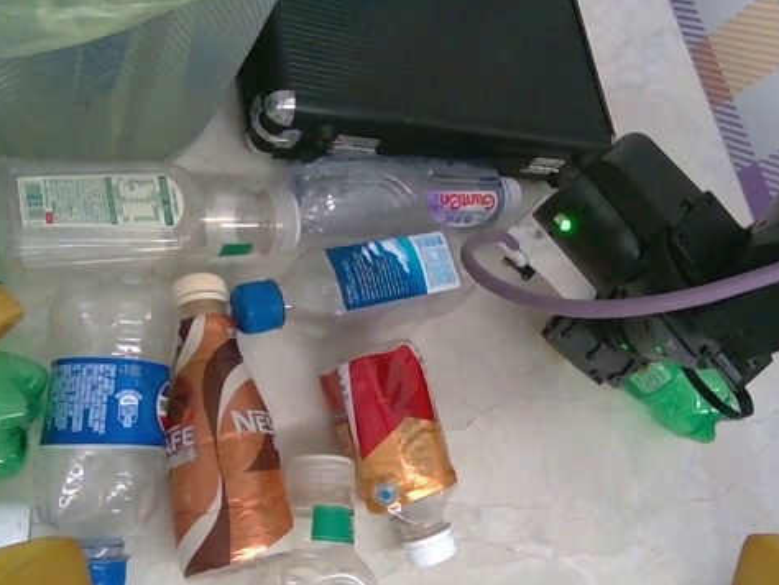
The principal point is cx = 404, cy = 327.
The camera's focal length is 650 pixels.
Starting at the gripper's fingertips, how far do you go along each camera axis (x right, y forward, z up) to get to the brown-label bottle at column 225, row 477? Answer in inches as x, y, z.

(-3.5, 8.9, -1.5)

